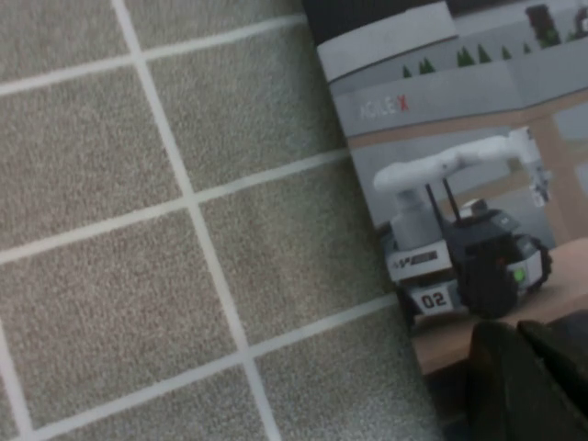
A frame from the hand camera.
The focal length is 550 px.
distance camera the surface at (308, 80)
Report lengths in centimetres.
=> Looks like 11.4 centimetres.
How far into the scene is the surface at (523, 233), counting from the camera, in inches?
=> It's 4.3 inches away.
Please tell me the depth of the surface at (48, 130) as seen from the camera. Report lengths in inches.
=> Depth: 4.0 inches.
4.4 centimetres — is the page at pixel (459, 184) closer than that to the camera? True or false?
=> False
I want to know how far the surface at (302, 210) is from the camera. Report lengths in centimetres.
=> Maybe 10.7 centimetres.
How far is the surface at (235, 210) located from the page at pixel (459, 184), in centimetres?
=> Best guess: 4.4 centimetres.
